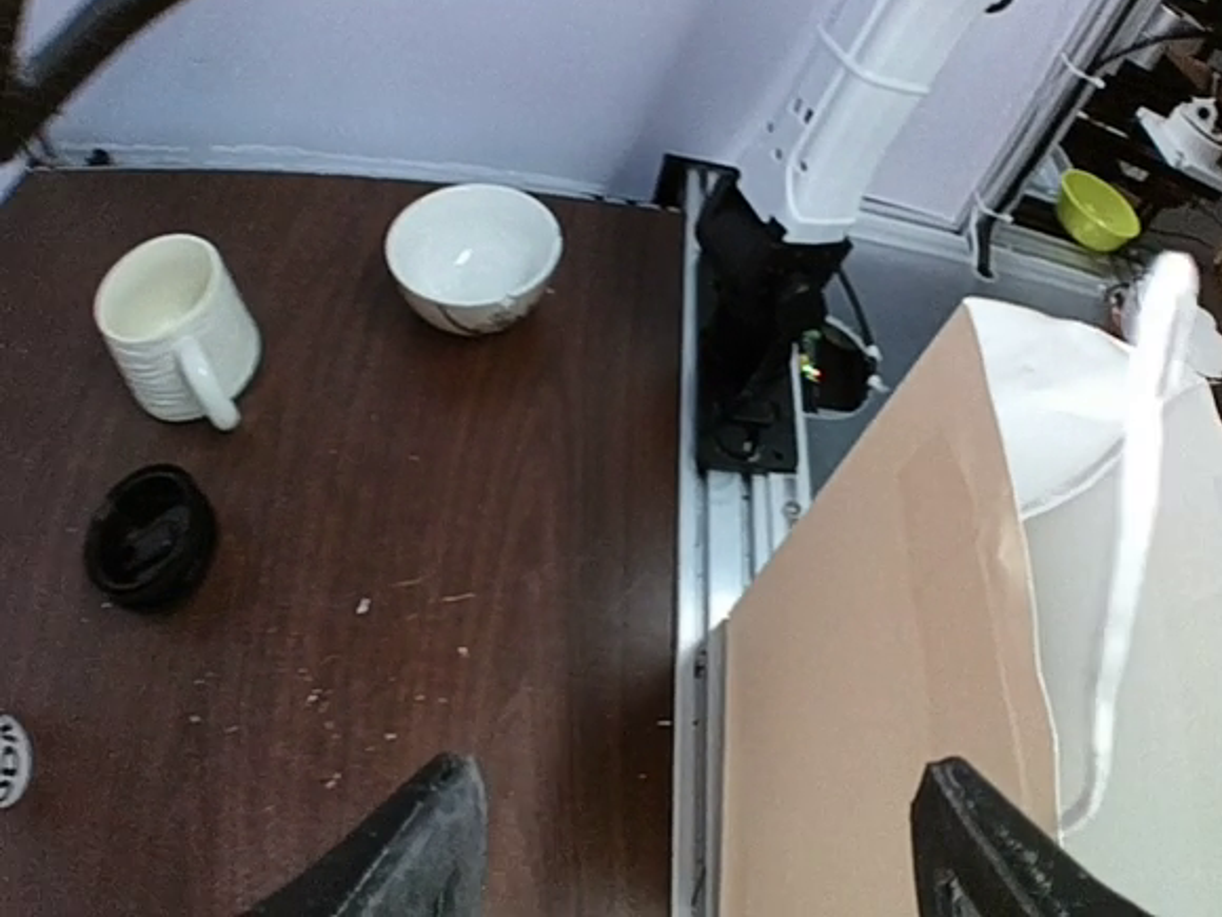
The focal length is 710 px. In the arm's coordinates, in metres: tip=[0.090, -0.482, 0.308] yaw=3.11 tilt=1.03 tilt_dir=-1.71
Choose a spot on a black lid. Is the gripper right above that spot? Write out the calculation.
Black lid: pixel (152, 532)
Where the gripper would land: (593, 839)
Gap right in the image ≈ -0.284 m
Gap up in the image ≈ 0.129 m
Image right, in the arm's axes = (cos(yaw), sin(yaw)) = (cos(3.11), sin(3.11)) = (-1.000, 0.032)
Image up, in the arm's axes = (-sin(yaw), cos(yaw)) = (-0.032, -1.000)
Move = gap right * image right + gap up * image up = -0.284 * (-1.000, 0.032) + 0.129 * (-0.032, -1.000) = (0.280, -0.138) m
New position = tip + move = (0.090, -0.482) + (0.280, -0.138) = (0.370, -0.620) m
Distance to move = sqrt(0.280^2 + (-0.138)^2) = 0.312 m
Lined up (within 0.02 m)? 0.312 >= 0.02, so no
